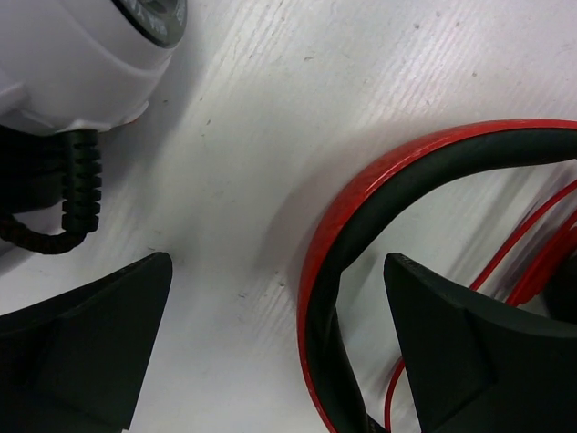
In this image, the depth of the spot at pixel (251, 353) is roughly 170 mm.
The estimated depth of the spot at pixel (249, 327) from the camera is 166 mm.
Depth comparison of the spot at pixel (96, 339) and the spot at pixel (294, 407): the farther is the spot at pixel (294, 407).
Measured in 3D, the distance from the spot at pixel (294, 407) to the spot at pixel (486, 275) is 116 mm.
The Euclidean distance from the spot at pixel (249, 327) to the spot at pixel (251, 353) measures 14 mm.
